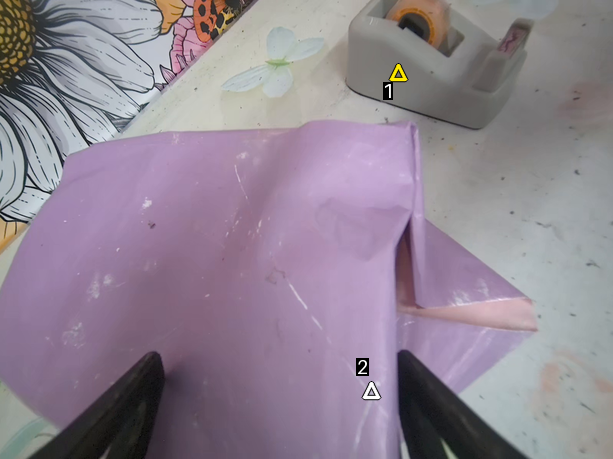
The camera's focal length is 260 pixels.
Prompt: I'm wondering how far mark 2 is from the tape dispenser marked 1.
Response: 0.201 m.

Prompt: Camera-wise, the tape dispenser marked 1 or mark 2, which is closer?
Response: Mark 2.

